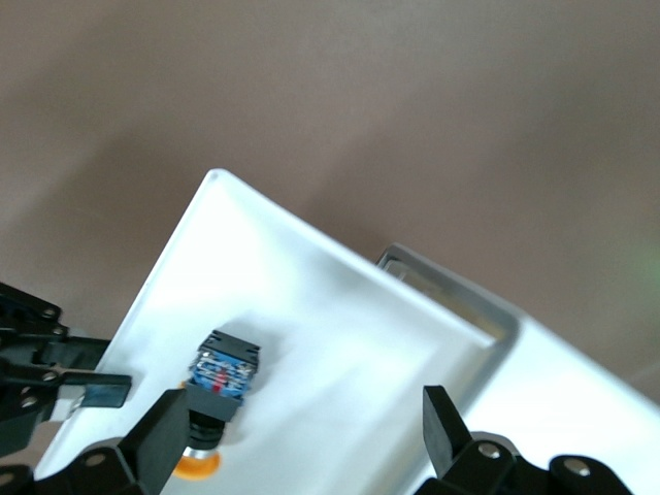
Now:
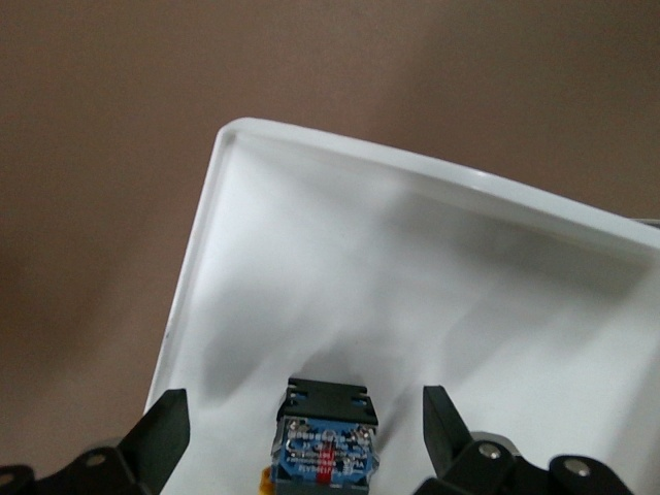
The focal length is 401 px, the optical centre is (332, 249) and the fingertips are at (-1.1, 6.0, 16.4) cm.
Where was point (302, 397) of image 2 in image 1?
[217, 341]
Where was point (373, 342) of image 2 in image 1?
[274, 324]
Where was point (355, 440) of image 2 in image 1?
[240, 371]
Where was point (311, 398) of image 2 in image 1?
[223, 342]
